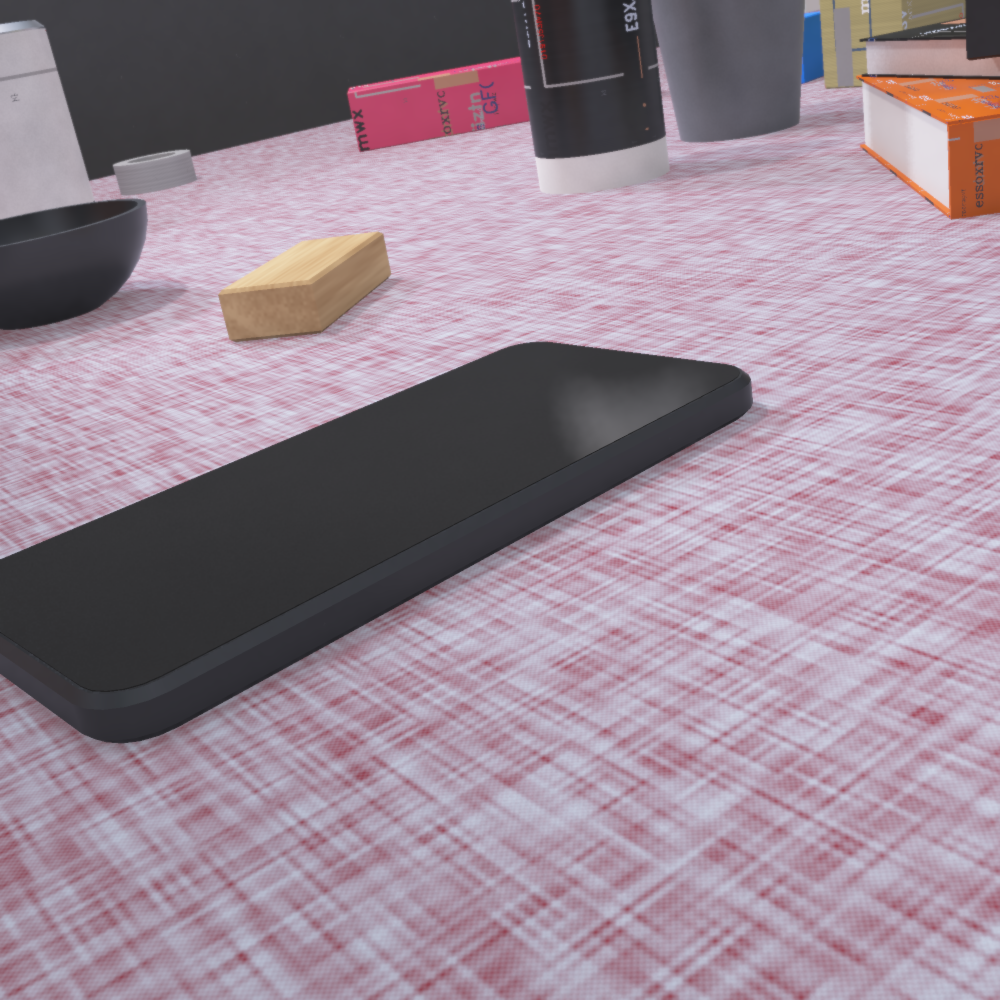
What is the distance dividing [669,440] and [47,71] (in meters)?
0.576

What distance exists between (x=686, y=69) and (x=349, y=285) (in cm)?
27.5

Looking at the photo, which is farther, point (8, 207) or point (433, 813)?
point (8, 207)

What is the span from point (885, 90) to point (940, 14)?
0.917ft

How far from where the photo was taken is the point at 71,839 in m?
0.152

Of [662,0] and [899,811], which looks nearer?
[899,811]

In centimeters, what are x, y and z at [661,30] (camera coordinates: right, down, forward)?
(7.7, -22.4, 59.2)

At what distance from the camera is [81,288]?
1.446 feet

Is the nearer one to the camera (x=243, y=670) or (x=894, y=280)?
(x=243, y=670)

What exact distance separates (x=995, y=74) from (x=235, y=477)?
0.323 m

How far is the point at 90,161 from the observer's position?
1.118 m

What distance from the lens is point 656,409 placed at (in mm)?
236

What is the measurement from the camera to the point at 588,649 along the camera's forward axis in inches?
6.83

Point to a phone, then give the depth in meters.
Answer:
(335, 529), 0.207 meters

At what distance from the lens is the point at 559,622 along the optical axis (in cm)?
18.2

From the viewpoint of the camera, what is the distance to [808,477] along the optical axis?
215 mm

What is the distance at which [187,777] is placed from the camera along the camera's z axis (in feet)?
0.526

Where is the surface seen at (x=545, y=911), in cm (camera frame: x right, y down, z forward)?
(0.5, 4.2, 12.7)
